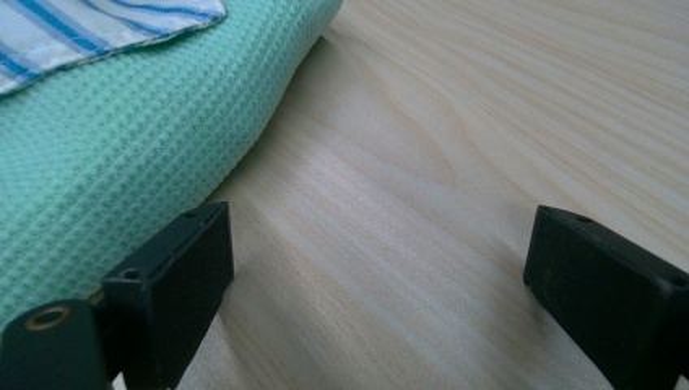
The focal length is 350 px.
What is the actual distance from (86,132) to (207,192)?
34 mm

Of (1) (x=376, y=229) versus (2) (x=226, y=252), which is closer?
(2) (x=226, y=252)

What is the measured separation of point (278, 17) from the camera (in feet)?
0.374

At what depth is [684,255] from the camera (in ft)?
0.342

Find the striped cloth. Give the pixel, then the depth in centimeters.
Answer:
[90, 25], 10.6 centimeters

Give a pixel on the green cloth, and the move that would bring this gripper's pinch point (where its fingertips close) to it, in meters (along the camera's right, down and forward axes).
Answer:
(122,138), offset (-0.065, -0.021, -0.024)

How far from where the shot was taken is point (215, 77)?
103 millimetres

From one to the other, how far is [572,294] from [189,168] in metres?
0.093

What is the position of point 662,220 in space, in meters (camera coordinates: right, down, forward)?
(0.100, 0.008, 0.110)

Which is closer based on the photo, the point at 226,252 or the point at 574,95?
the point at 226,252

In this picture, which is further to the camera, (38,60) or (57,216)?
(38,60)

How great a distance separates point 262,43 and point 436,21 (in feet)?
0.275

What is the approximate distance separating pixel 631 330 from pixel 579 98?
0.339 feet

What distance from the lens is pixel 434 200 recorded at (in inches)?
4.47

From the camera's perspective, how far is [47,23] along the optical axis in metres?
0.106

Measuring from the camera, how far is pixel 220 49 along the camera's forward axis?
105 mm

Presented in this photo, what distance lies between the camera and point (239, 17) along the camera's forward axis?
0.111 meters

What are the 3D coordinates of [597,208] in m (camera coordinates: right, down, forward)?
(0.081, 0.005, 0.112)

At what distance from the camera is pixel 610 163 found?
120 millimetres
